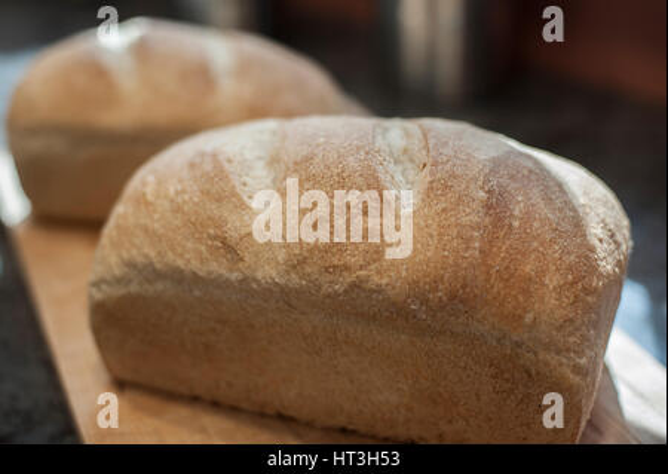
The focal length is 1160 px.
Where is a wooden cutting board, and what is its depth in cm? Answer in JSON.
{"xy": [149, 407], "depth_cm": 49.0}
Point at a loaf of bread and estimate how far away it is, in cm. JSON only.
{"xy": [361, 303], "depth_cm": 43.1}
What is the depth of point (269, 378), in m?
0.471
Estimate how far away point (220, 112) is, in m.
0.594
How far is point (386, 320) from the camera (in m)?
0.431
